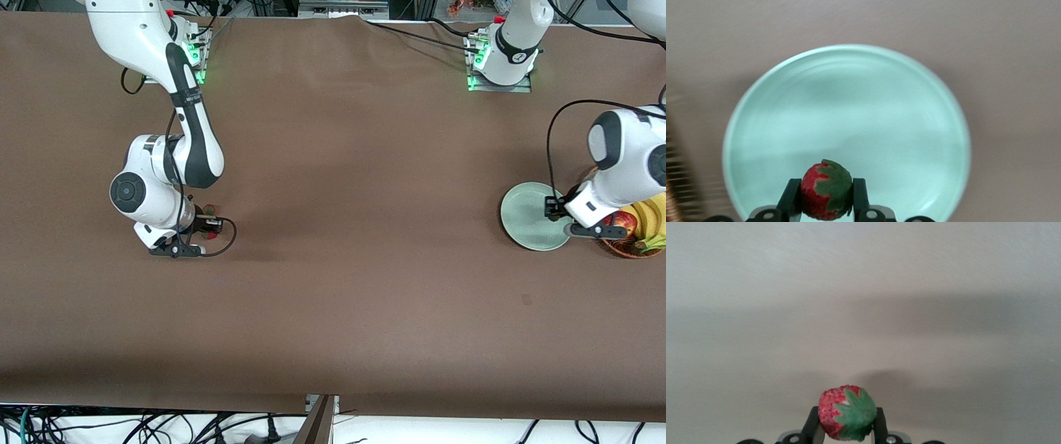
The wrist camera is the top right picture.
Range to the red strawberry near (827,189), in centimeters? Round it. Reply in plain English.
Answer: The range from the camera to the red strawberry near (827,189) is 14 centimeters.
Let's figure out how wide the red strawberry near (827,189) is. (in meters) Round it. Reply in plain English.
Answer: The width of the red strawberry near (827,189) is 0.03 meters.
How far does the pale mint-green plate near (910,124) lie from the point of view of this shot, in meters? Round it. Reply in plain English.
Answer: Along the camera's viewing axis, the pale mint-green plate near (910,124) is 0.23 meters out.
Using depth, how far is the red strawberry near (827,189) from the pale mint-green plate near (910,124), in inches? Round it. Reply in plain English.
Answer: The distance of the red strawberry near (827,189) from the pale mint-green plate near (910,124) is about 4 inches.
